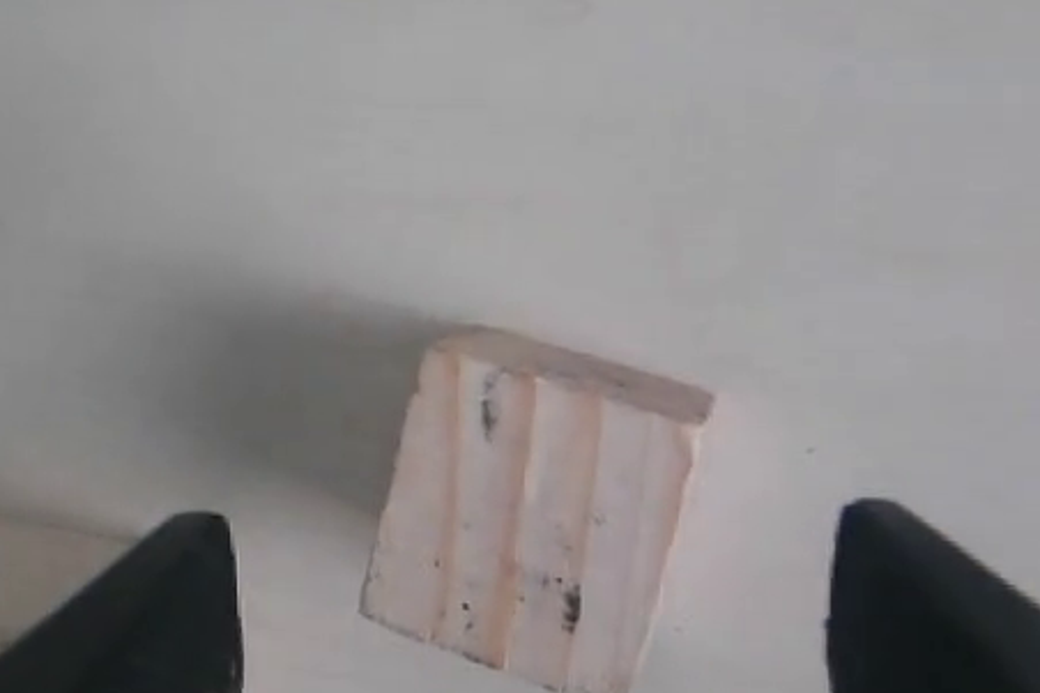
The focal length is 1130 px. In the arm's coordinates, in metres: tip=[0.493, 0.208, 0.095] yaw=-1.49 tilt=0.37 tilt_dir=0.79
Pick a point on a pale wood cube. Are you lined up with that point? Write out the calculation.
Pale wood cube: at (528, 532)
Going straight down, the gripper lands at: (623, 450)
Offset right in the picture: about -0.015 m
Offset up in the picture: about -0.015 m
Picture right, in the arm's axes = (cos(yaw), sin(yaw)) = (cos(-1.49), sin(-1.49)) = (0.081, -0.997)
Picture up, in the arm's axes = (-sin(yaw), cos(yaw)) = (0.997, 0.081)
Move = offset right * picture right + offset up * picture up = -0.015 * (0.081, -0.997) + (-0.015) * (0.997, 0.081) = (-0.016, 0.014) m
New position = tip + move = (0.493, 0.208) + (-0.016, 0.014) = (0.477, 0.222) m
Distance to move = sqrt((-0.016)^2 + 0.014^2) = 0.021 m
Lined up (within 0.02 m)? 0.021 >= 0.02, so no
